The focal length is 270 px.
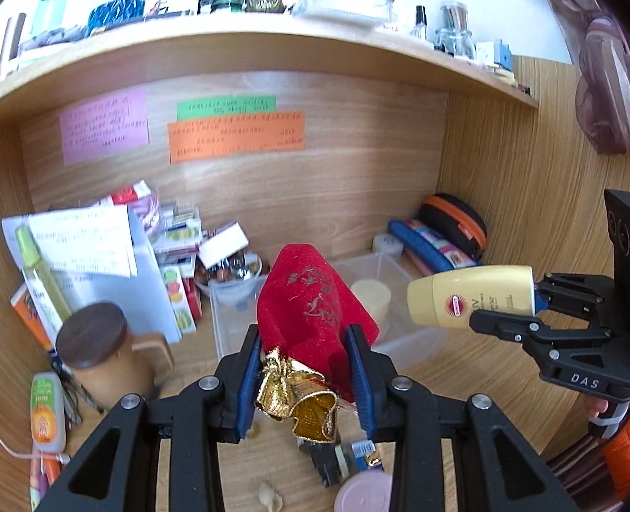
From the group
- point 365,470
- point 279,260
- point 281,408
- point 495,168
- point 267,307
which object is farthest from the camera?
point 495,168

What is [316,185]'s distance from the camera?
459mm

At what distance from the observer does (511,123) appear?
1.115 ft

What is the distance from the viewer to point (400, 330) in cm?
36.9

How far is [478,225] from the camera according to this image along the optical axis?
16.99 inches

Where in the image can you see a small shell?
(270, 497)

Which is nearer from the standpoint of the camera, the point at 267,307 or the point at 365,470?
the point at 267,307

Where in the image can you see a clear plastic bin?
(408,349)

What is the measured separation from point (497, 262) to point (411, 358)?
30.3 centimetres

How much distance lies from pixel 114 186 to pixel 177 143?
0.117 meters

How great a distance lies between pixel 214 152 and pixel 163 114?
0.333ft

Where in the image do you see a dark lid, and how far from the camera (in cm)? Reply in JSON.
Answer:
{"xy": [93, 336], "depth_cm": 18.3}

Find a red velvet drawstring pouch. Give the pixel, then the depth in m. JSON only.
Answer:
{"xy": [311, 304], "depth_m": 0.110}

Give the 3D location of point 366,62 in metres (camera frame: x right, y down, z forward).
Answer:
(0.060, -0.223, 0.249)

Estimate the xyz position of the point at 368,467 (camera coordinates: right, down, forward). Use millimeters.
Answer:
(51, 193, 189)

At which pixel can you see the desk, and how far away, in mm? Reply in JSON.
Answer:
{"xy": [494, 368], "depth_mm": 299}

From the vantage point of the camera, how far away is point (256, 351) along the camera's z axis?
9.6 centimetres

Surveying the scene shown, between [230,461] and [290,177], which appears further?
[290,177]

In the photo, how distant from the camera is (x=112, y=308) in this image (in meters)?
0.218

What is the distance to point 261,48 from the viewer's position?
0.192 meters

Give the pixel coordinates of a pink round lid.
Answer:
(364,503)

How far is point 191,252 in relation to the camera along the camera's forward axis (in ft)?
1.047

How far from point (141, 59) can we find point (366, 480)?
0.416 m
